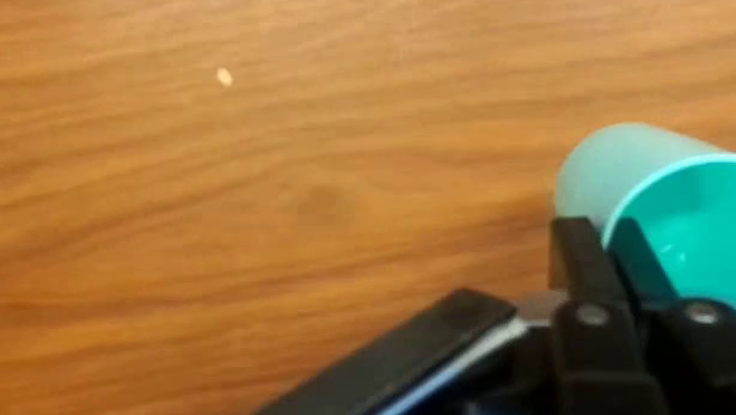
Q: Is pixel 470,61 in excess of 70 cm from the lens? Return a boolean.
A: False
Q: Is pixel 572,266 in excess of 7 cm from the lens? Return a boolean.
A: True
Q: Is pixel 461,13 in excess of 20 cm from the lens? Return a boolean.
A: True
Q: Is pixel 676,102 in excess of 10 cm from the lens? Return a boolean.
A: True
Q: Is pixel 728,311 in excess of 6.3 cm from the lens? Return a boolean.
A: True
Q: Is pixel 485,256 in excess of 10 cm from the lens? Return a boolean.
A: True
